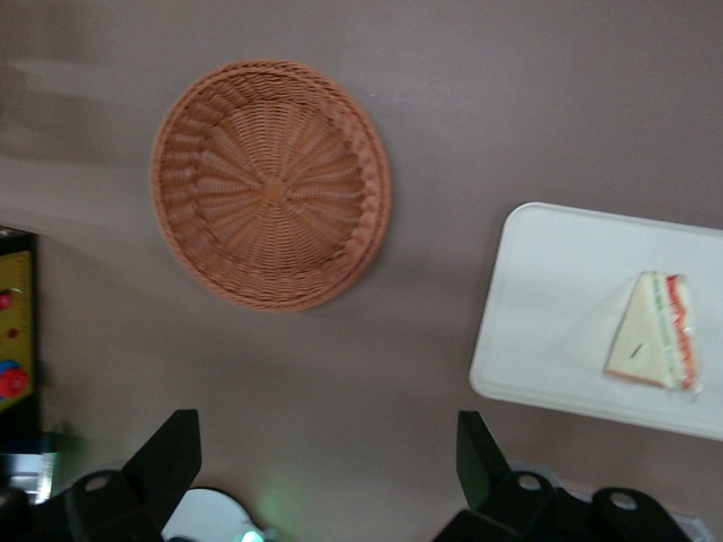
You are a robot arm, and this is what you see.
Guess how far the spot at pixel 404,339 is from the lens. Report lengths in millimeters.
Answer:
Roughly 598 mm from the viewpoint.
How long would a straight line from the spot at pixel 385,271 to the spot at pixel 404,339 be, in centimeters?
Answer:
Around 10 cm, point to point.
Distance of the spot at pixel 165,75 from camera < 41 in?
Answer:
yes
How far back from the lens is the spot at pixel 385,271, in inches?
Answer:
It's roughly 23 in from the lens.
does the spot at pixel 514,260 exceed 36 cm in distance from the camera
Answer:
yes
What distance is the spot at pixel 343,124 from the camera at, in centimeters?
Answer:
51 cm or so.
